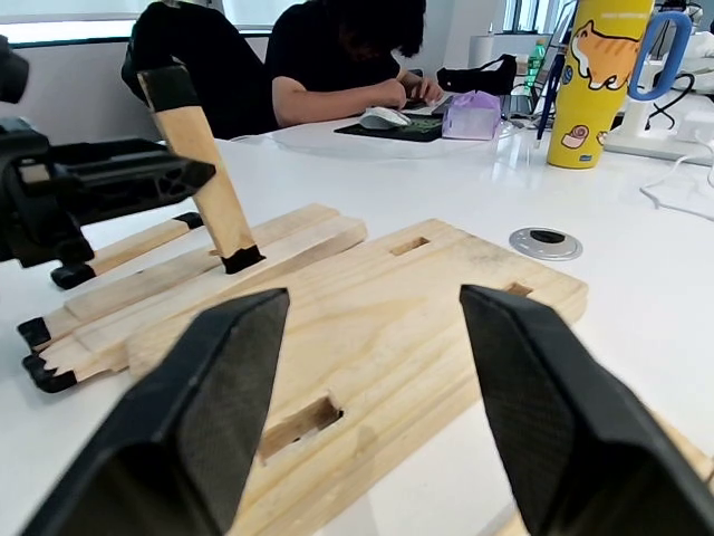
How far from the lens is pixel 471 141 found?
2.134ft

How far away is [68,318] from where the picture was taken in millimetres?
214

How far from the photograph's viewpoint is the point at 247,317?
7.5 cm

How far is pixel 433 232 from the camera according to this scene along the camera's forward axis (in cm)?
27.4

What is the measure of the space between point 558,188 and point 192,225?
1.396 feet

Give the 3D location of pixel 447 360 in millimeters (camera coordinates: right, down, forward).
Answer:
(41, 35, 163)

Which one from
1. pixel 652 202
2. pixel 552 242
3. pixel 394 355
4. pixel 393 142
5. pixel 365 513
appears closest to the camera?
pixel 365 513

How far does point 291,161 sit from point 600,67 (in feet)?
1.465

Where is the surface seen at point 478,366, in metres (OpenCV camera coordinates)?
(0.032, 0.022, 0.092)

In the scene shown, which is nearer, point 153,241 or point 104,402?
point 104,402

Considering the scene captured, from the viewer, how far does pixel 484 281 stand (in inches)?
8.42

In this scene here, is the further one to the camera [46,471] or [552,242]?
[552,242]

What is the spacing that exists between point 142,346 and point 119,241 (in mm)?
191

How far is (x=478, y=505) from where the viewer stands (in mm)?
131

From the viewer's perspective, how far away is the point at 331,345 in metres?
0.175

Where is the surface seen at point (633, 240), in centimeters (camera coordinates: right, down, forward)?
(24.0, -4.1, 30.0)

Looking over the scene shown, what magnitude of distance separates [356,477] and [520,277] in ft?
0.513

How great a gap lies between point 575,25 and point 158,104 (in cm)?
50.3

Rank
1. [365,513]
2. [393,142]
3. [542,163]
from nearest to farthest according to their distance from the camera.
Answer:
[365,513], [542,163], [393,142]

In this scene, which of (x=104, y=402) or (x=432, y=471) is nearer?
(x=432, y=471)

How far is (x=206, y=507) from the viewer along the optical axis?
0.060 metres

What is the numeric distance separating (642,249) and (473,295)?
0.284m

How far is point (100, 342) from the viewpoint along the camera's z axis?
19.3 cm
